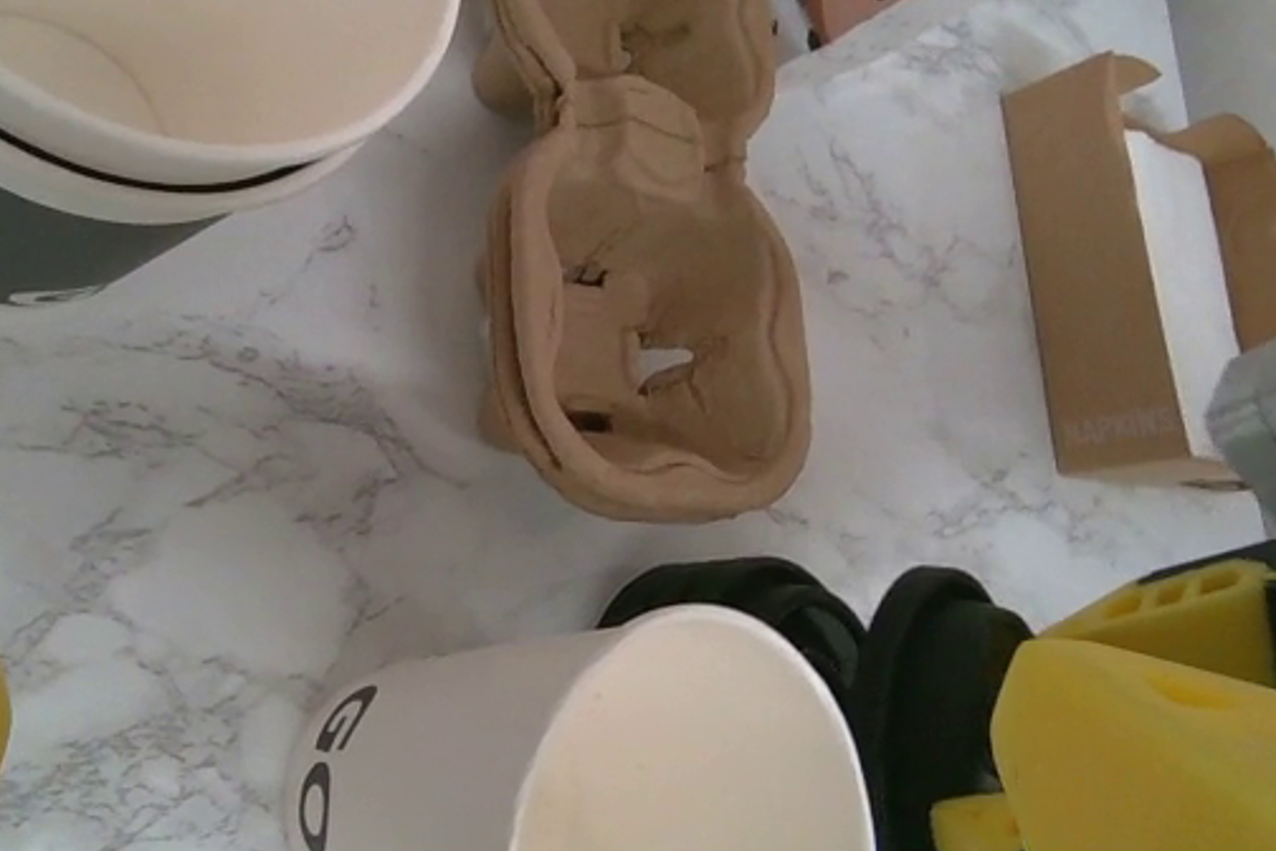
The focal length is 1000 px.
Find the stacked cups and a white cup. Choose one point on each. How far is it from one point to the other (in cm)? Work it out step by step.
Stacked cups: pixel (67, 21), depth ~ 22.0 cm
White cup: pixel (583, 809), depth ~ 24.7 cm
Gap in the image plane ~ 22.2 cm
Depth gap = 24.7 - 22.0 = 2.7 cm
Distance = sqrt(gap in the image plane**2 + depth gap**2) = sqrt(22.2**2 + 2.7**2) = 22.4 cm
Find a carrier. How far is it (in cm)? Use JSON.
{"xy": [636, 254], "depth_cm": 30.5}
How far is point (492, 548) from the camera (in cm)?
28.4
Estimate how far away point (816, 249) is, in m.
0.403
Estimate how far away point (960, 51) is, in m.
0.511
